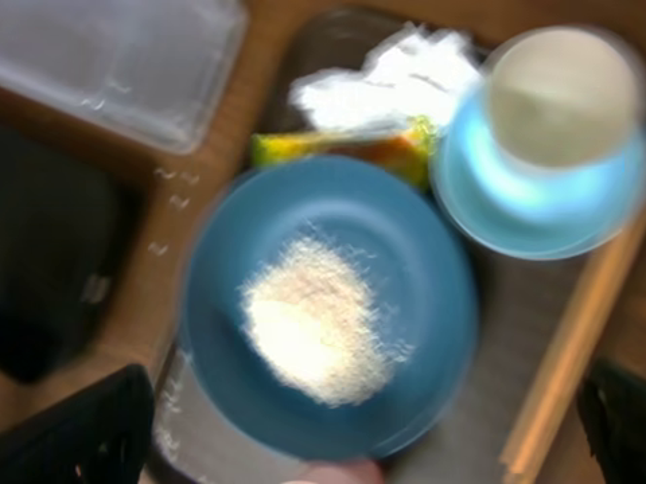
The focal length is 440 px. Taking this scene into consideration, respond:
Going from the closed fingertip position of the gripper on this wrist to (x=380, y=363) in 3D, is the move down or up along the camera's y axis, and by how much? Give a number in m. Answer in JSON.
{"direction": "down", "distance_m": 0.056}

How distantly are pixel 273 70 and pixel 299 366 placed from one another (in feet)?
0.777

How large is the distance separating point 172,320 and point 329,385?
0.145 m

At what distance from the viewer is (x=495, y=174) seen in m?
0.298

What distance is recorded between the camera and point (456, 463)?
1.005 ft

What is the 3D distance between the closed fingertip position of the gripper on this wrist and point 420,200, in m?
0.189

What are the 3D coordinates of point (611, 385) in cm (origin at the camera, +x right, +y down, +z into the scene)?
(5.4, 2.7, 7.8)

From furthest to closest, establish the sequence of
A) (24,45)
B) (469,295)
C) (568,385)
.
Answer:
(24,45), (568,385), (469,295)

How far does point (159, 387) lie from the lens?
0.379 meters

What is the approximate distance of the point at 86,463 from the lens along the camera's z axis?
82 millimetres

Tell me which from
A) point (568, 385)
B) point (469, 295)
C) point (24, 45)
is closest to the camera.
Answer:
point (469, 295)

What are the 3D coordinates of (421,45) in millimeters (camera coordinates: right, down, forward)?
(68, -135, 293)

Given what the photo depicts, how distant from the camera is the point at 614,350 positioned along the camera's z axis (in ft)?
0.913

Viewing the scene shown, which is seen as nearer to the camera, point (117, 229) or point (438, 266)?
point (438, 266)

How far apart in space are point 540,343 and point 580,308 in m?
0.036

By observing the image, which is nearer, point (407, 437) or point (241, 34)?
point (407, 437)

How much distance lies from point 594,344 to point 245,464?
27.8 centimetres

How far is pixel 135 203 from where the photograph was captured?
1.291ft

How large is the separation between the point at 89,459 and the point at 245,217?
10.01 inches

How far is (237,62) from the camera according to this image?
0.368 metres

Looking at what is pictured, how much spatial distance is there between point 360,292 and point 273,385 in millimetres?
100

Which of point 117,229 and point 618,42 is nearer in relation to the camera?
point 618,42

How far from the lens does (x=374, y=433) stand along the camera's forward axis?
296mm

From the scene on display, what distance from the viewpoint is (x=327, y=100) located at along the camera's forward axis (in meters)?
0.312

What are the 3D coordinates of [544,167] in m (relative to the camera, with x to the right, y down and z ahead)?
(0.115, -0.039, 0.218)

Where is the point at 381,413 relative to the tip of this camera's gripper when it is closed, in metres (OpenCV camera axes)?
(0.034, 0.087, 0.213)

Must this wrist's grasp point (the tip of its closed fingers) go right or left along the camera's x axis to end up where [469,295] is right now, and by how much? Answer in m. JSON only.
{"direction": "right", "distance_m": 0.082}
